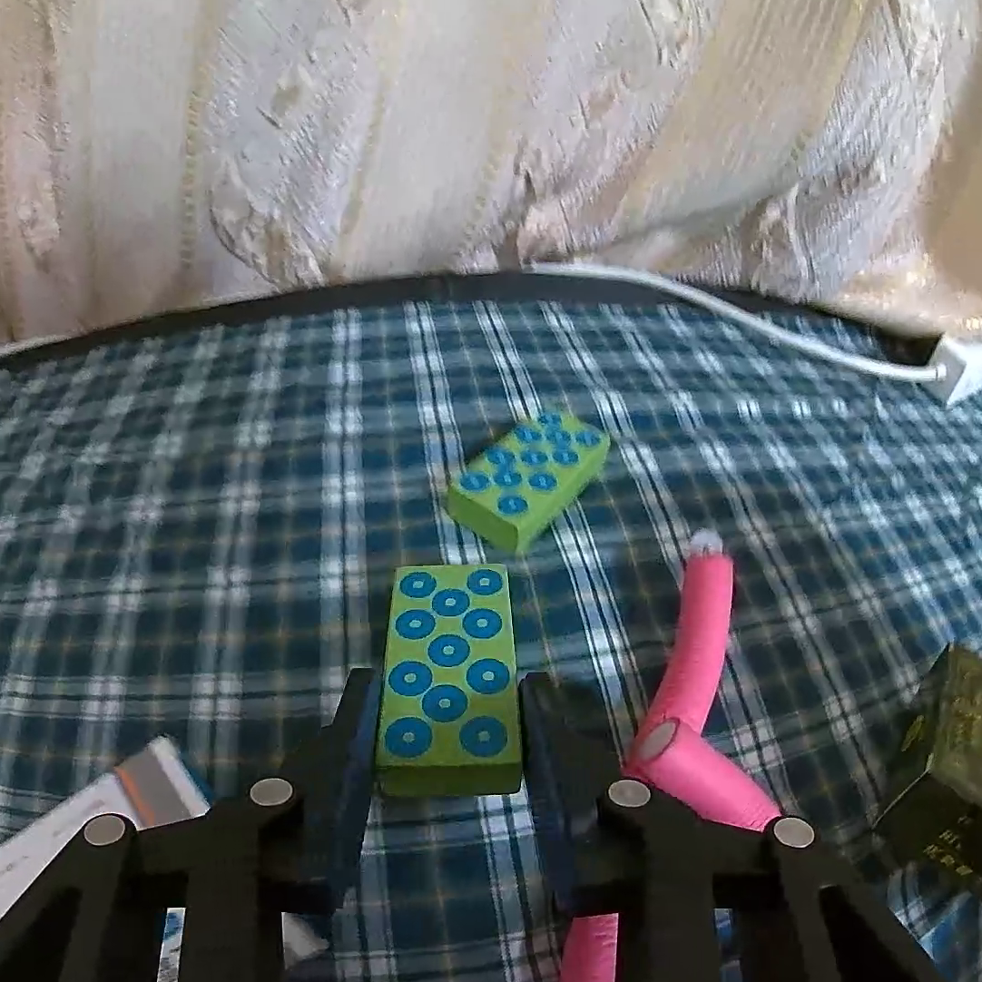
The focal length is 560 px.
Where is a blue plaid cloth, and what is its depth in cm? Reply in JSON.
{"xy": [14, 578], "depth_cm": 16.8}
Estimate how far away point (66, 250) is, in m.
0.250
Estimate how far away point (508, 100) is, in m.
0.226
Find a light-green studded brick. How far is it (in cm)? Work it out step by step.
Location: (543, 464)
Opposite edges: (496, 442), (563, 509)
Span in the image = sqrt((563 - 496)**2 + (509 - 442)**2) = 95 px
Actual span ~ 3.3 cm
Distance = focal length * actual span / span in the image = 560 * 3.3 / 95 = 19.5 cm
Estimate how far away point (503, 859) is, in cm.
11.9
